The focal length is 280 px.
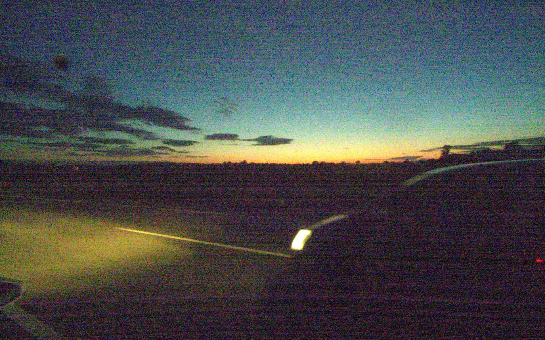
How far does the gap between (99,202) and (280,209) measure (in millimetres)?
11281

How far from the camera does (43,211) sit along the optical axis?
12.1m

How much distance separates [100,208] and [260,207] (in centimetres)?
743

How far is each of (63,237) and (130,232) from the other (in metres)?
1.51

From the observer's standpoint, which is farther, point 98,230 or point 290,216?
point 290,216

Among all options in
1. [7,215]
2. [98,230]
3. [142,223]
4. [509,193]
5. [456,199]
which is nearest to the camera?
[509,193]

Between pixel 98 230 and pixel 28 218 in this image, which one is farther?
pixel 28 218

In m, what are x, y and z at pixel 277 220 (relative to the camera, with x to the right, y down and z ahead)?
(0.17, 1.47, 9.46)

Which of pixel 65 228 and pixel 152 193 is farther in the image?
pixel 152 193

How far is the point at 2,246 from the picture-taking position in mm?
6078

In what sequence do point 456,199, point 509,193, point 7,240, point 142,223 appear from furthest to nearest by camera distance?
point 142,223 → point 7,240 → point 456,199 → point 509,193

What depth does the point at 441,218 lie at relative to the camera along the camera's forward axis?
2601 millimetres

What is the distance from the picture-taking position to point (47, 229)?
808 cm

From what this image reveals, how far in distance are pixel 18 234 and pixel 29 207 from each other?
839 cm

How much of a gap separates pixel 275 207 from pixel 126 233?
23.6ft

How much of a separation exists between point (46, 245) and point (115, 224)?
102 inches

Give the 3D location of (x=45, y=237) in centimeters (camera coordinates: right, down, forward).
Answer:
(-575, 151, 704)

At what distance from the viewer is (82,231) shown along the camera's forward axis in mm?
7725

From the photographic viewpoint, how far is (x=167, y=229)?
8012mm

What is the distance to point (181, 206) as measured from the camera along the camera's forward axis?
13.8 meters

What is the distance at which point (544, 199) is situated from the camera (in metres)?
2.66

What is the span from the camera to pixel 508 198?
7.66 feet

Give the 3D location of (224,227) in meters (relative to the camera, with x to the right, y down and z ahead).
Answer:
(-1.42, 1.48, 8.18)
